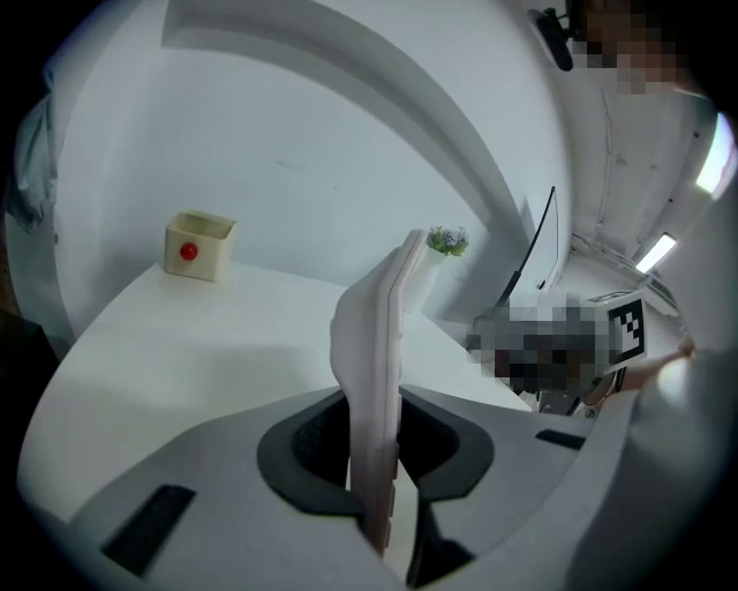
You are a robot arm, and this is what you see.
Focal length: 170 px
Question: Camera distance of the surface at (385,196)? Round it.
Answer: I'd estimate 61 centimetres.

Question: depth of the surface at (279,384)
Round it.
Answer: About 17 centimetres.

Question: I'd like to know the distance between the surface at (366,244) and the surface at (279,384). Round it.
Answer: I'd say 59 centimetres.

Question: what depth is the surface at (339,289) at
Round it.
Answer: Estimated at 54 centimetres.

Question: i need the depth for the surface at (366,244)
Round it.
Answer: Maybe 67 centimetres.

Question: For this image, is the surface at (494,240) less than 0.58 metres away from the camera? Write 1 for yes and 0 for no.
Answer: 0

